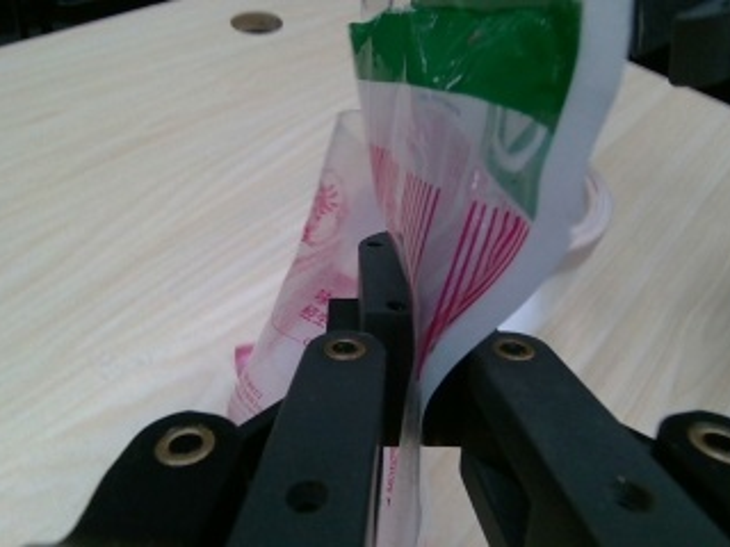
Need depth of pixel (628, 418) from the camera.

Around 25 cm.

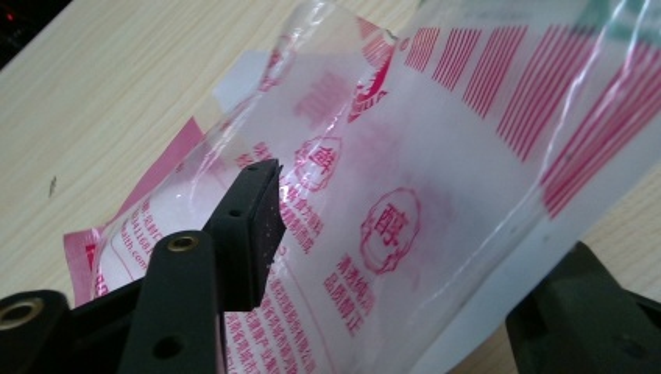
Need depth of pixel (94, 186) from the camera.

Around 21 cm.

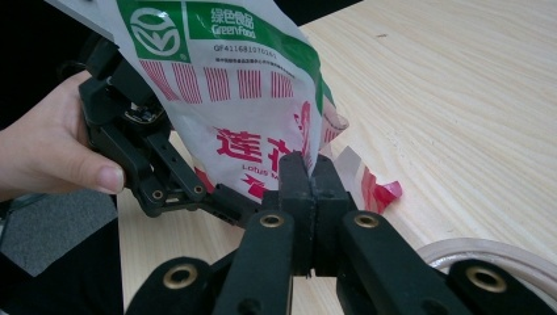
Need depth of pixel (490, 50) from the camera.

Around 33 cm.

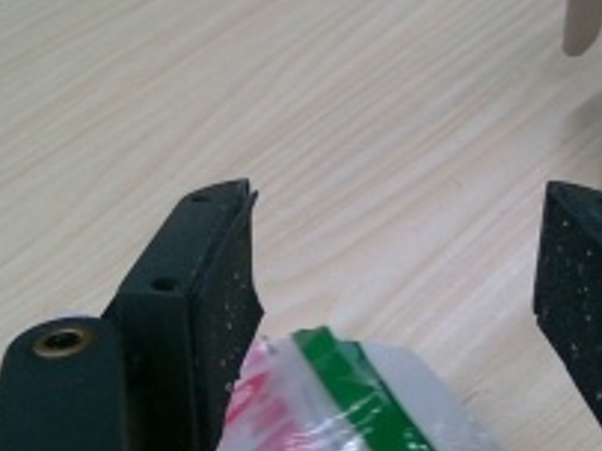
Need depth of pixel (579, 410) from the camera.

Around 18 cm.

